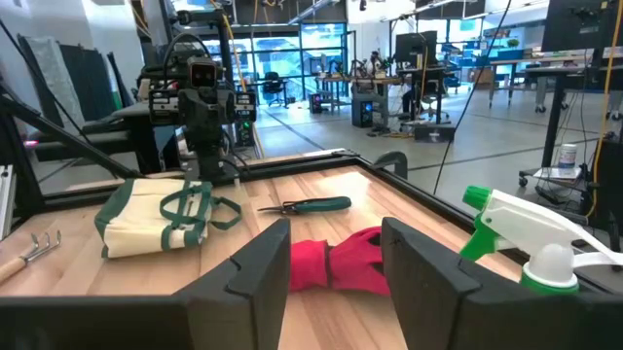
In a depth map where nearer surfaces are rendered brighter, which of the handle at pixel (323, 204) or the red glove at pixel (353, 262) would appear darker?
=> the handle
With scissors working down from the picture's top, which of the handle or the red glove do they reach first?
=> the handle
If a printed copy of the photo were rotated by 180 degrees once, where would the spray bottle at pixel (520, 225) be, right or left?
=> left
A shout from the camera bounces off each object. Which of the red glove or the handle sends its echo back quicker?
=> the red glove
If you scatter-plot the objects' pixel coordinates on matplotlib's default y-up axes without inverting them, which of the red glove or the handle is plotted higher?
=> the red glove
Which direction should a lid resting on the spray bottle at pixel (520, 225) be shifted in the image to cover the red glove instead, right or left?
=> left
